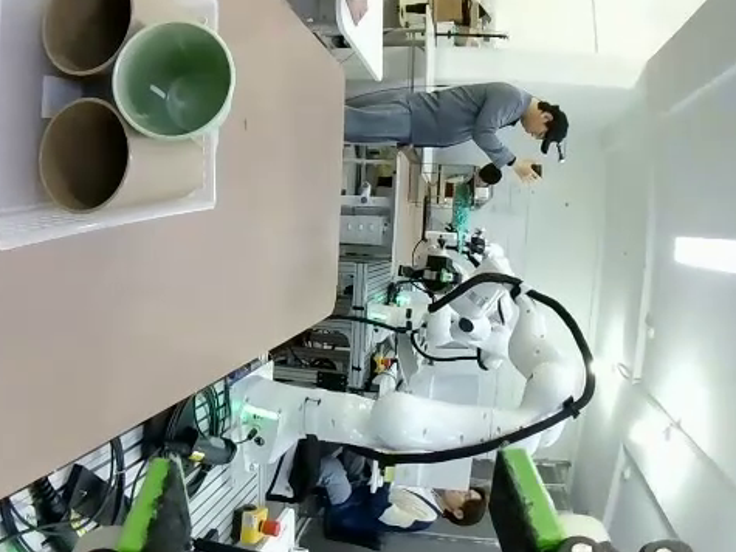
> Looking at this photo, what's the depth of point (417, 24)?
3886 mm.
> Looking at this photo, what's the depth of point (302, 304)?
1051 mm.
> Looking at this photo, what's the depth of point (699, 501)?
2679 mm.
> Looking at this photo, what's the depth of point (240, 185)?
758 mm.
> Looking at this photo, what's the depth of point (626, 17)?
3825 mm.
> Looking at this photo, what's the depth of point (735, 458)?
2442 mm.
